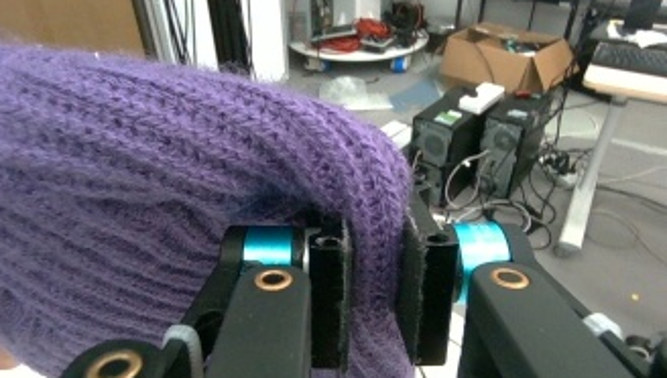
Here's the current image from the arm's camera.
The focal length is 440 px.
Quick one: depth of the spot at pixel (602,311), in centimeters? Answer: 134.3 centimeters, roughly.
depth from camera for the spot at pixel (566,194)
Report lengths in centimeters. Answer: Roughly 180.2 centimeters.
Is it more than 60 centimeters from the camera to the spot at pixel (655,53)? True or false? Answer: true
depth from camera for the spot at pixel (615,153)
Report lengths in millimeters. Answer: Looks like 2041 millimeters.
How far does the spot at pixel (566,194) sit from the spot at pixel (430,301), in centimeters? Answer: Approximately 194.3 centimeters.
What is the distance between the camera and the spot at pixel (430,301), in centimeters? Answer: Maybe 8.8 centimeters.
